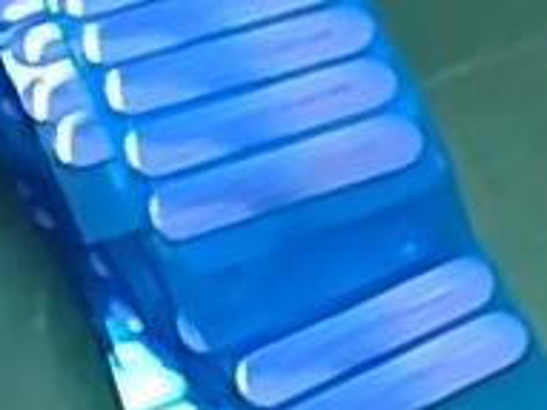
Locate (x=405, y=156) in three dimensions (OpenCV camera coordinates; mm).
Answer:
(24, -9, 326)

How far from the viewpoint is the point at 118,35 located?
1.089 feet

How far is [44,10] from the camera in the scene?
0.34m

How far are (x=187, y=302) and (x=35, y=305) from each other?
0.139 feet

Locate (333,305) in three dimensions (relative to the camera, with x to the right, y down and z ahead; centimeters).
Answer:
(1.1, 1.8, 32.4)

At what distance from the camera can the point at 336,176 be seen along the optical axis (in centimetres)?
32.4

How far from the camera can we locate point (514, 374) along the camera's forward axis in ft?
1.06

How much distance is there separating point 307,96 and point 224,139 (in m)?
0.02

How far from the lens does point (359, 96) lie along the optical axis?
32.8 centimetres

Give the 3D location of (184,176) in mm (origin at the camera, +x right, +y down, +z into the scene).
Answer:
(-16, -5, 317)

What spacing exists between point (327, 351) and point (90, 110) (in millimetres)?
60

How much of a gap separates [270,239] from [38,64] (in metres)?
0.05

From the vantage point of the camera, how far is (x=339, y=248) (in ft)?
1.06

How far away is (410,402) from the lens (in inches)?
12.63

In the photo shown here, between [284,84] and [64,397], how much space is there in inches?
2.75

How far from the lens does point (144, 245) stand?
314 millimetres

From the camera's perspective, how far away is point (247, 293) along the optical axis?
319mm

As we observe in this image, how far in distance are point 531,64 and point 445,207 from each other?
0.211 feet
